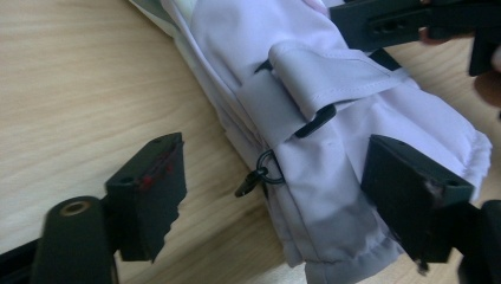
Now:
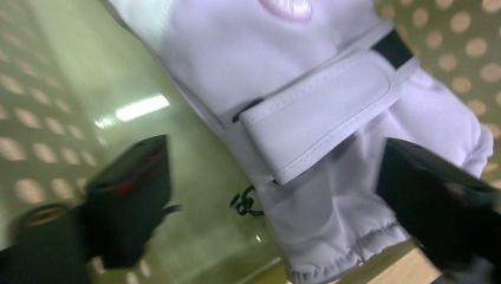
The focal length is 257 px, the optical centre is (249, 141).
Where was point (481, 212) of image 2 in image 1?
on the gripper
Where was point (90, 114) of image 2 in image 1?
out of view
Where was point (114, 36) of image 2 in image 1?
out of view
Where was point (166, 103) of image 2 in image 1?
out of view
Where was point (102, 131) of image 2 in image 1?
out of view
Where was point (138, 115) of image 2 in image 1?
out of view
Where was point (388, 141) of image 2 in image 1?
on the gripper
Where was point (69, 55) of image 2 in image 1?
out of view
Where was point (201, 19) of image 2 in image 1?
out of view
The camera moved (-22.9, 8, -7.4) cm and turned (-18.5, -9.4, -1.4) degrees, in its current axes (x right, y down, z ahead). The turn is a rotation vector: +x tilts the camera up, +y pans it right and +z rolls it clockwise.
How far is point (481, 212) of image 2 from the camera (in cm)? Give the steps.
Same point in image 1: it moves with the camera, so can't triangulate
Estimated depth ~ 5.6 cm
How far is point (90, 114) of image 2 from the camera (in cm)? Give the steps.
Same point in image 1: out of view, so can't triangulate
Estimated depth ~ 13.9 cm
